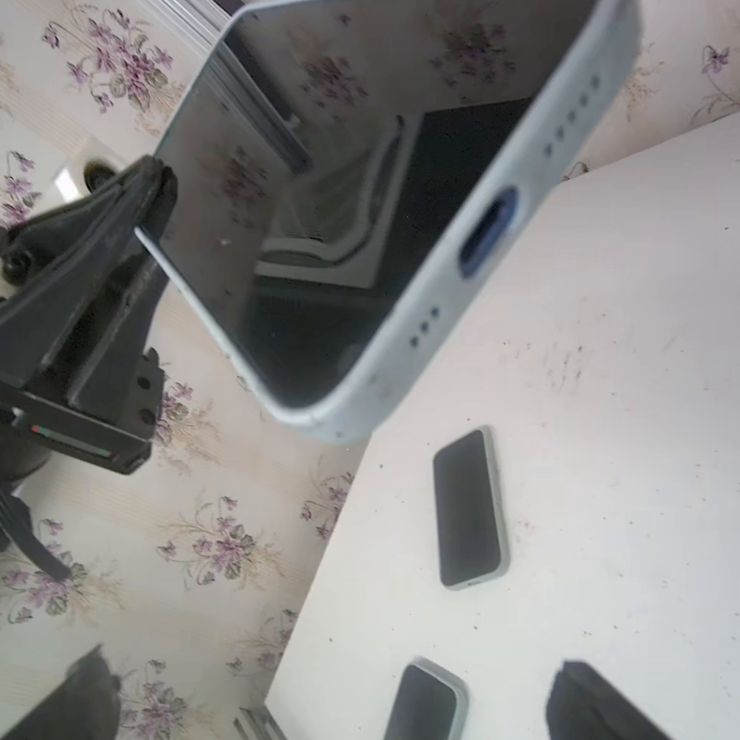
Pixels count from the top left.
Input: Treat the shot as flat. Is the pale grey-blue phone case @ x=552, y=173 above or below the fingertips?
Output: above
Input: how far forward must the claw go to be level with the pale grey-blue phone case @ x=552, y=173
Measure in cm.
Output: 0.9
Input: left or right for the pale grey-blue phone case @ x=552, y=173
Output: right
